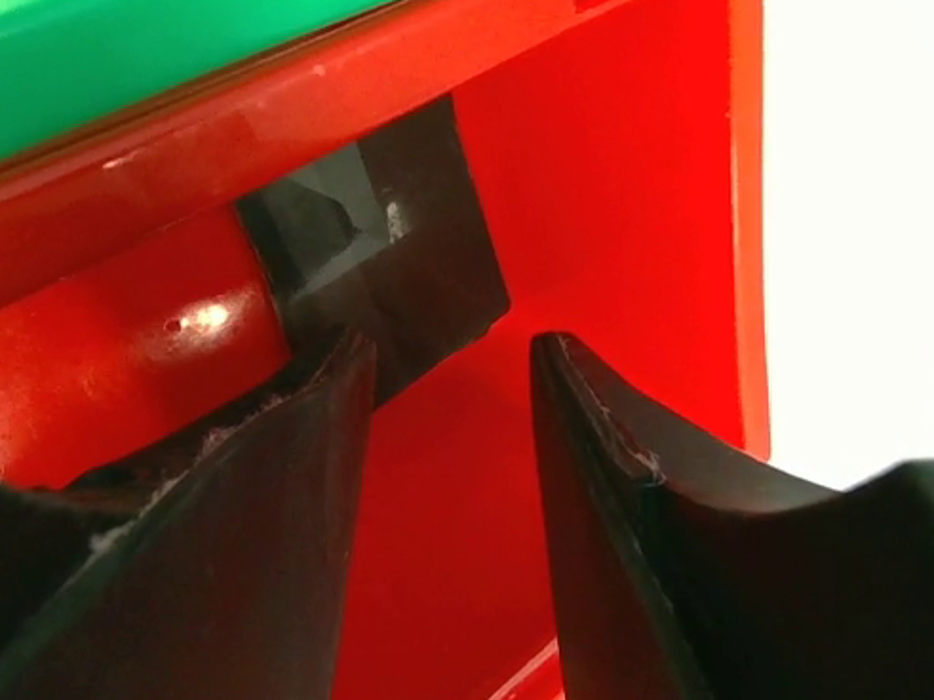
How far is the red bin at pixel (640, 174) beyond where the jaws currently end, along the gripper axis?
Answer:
1.5 cm
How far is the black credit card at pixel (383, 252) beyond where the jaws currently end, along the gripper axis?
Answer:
2.9 cm
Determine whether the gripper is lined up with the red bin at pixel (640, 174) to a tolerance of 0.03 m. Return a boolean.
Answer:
False
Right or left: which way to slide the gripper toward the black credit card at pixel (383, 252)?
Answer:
Left
